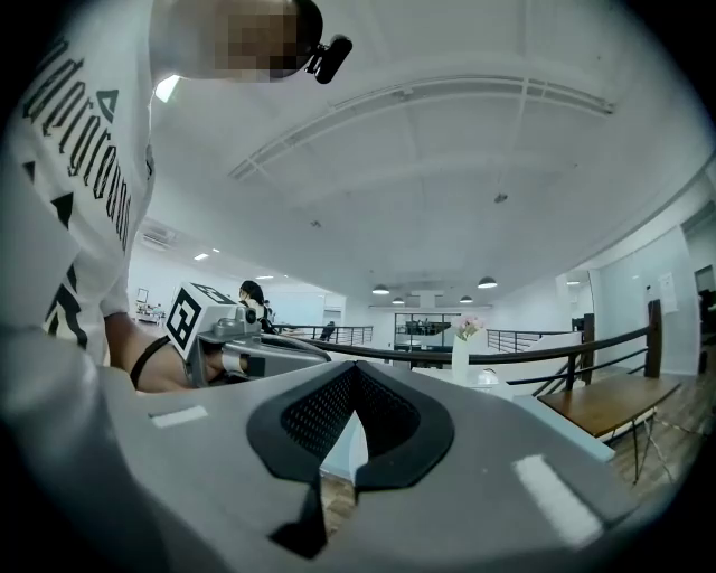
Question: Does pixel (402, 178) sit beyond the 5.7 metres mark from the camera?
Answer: Nope

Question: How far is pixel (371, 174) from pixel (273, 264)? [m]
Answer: 2.70

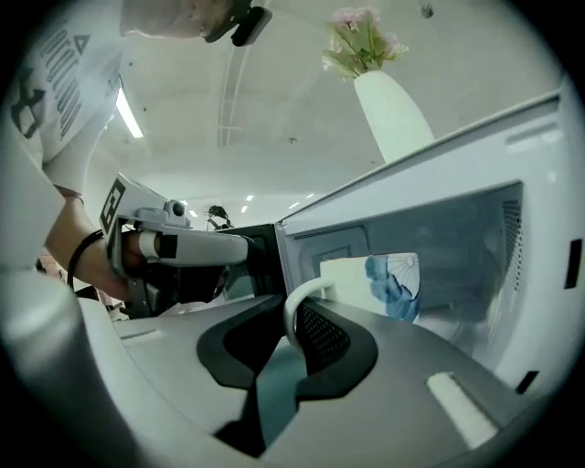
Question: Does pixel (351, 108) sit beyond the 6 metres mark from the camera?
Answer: Nope

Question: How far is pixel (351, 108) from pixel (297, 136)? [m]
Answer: 1.50

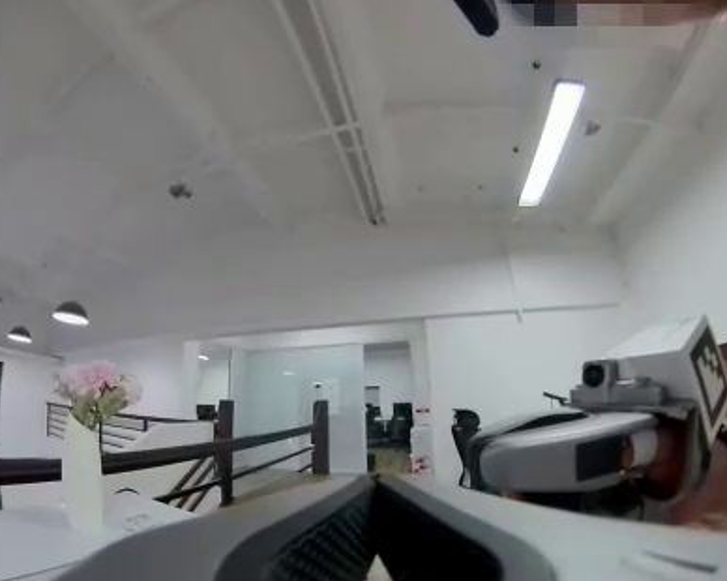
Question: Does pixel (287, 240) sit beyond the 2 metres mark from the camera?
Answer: Yep

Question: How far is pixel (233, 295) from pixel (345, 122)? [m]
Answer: 2.64

